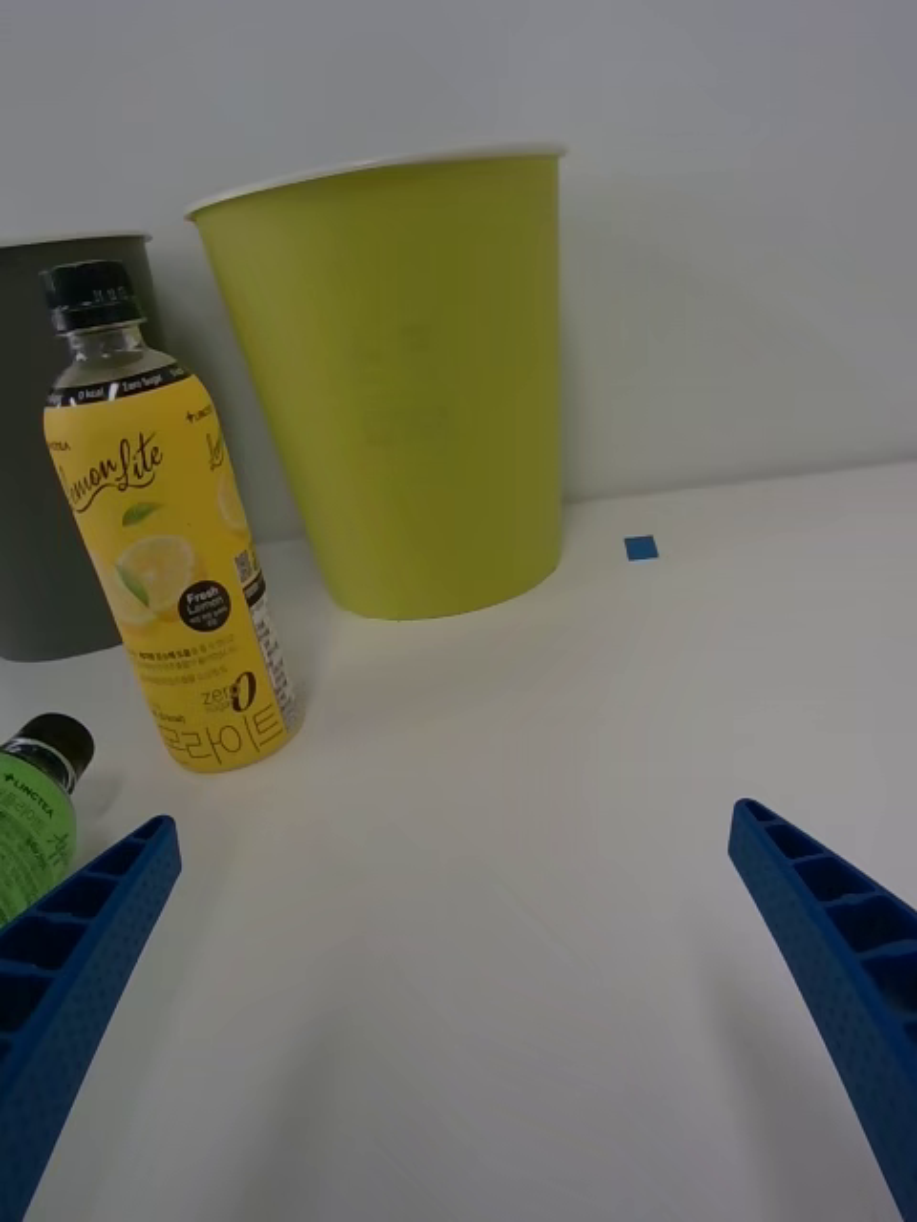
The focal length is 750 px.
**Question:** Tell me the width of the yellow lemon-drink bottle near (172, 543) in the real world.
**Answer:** Somewhere near 6.2 cm.

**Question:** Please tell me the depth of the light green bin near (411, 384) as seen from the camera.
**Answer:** About 37.0 cm.

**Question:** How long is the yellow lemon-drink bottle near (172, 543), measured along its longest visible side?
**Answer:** It comes to about 20.7 cm.

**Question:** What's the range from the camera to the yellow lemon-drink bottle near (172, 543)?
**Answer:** Around 28.6 cm.

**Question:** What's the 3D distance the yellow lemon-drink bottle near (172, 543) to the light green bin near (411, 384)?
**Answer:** Close to 14.8 cm.

